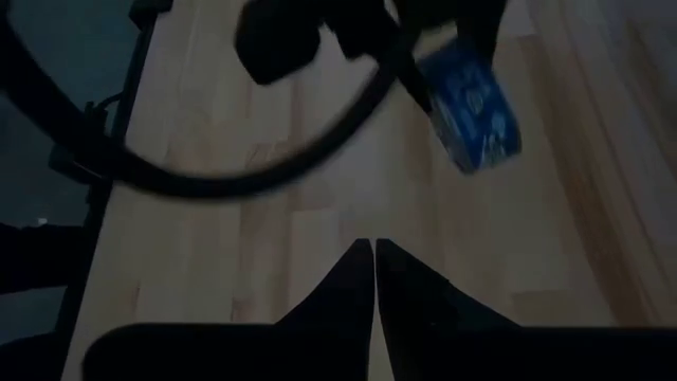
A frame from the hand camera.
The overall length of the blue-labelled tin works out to 7 cm.
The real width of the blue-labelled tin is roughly 4 cm.
